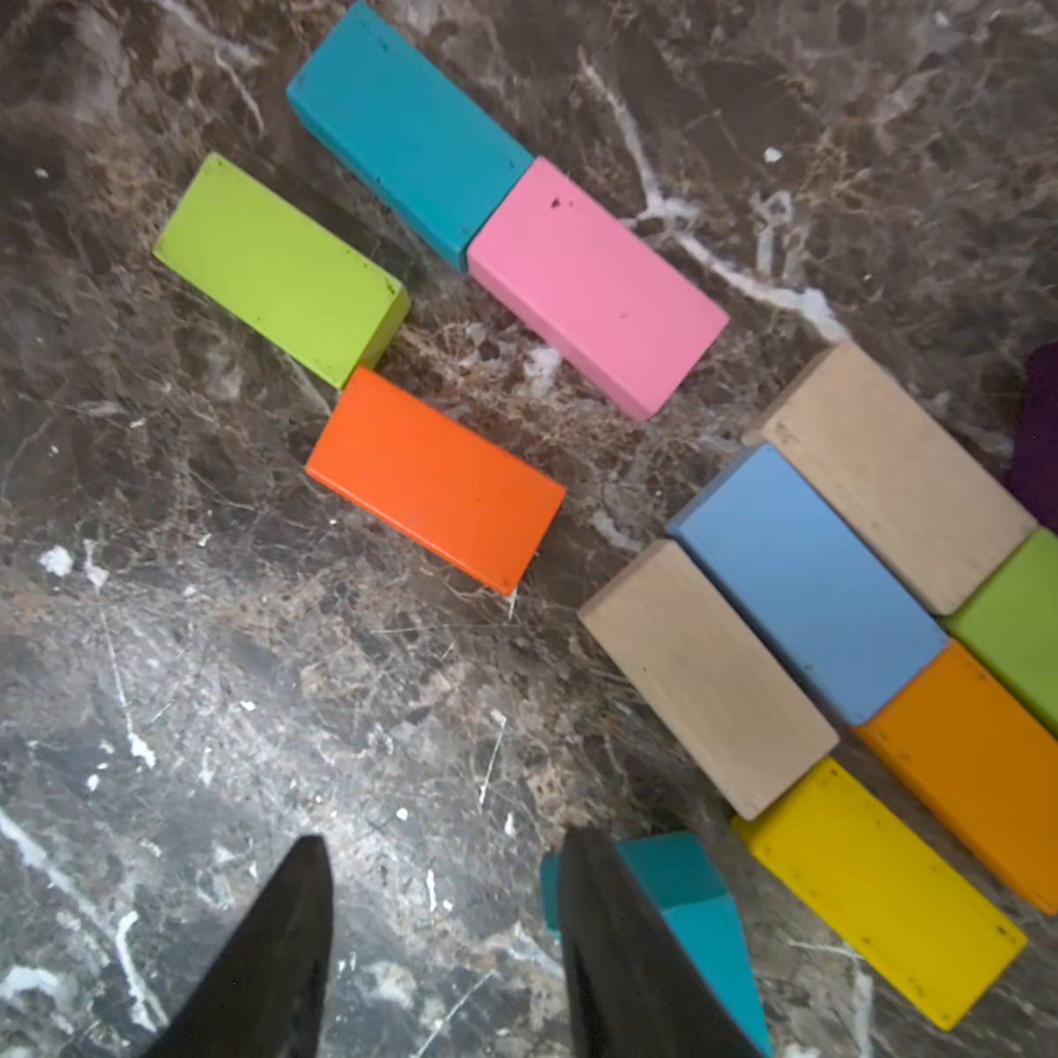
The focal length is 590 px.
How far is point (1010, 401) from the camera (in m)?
0.151
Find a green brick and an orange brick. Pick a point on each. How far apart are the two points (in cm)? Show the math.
Green brick: at (266, 262), depth: about 15.3 cm
Orange brick: at (977, 758), depth: about 13.8 cm
Gap in the image plane: about 20.5 cm
Depth gap = 15.3 - 13.8 = 1.5 cm
Total distance = sqrt(gap in the image plane^2 + depth gap^2) = sqrt(20.5^2 + 1.5^2) = 20.6 cm
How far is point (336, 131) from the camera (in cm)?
15.1
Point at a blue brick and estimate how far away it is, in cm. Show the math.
Location: (372, 97)
Edges: (316, 51), (493, 211)
Size in pixels = sqrt((493 - 316)^2 + (211 - 51)^2) = 239 px
Physical size: about 6.0 cm
Distance = focal length * physical size / size in pixels = 590 * 6.0 / 239 = 14.8 cm
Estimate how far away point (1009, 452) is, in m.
0.151
